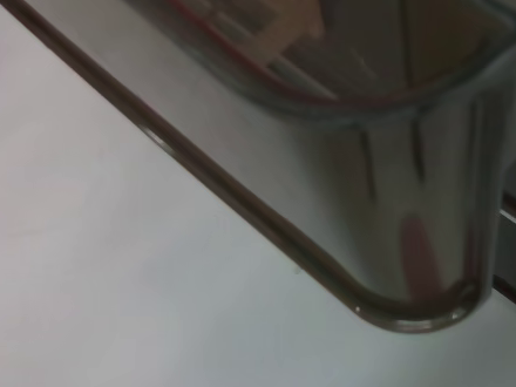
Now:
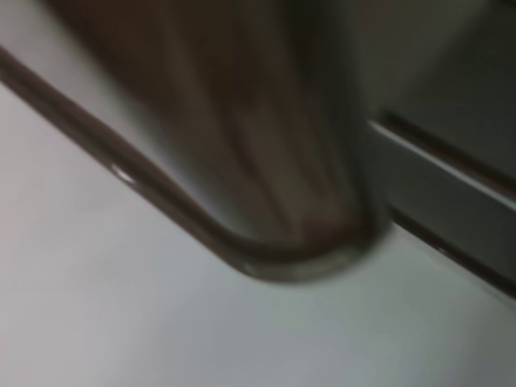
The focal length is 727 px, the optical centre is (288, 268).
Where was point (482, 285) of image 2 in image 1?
out of view
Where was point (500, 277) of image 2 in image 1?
out of view
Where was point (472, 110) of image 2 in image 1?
out of view
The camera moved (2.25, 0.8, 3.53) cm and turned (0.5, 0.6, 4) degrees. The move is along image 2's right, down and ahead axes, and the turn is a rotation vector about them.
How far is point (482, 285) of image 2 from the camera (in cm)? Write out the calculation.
Same point in image 1: out of view, so can't triangulate
Depth by eye ≈ 30.0 cm
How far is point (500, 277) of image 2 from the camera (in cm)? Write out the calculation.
Same point in image 1: out of view, so can't triangulate
Depth by eye ≈ 28.5 cm
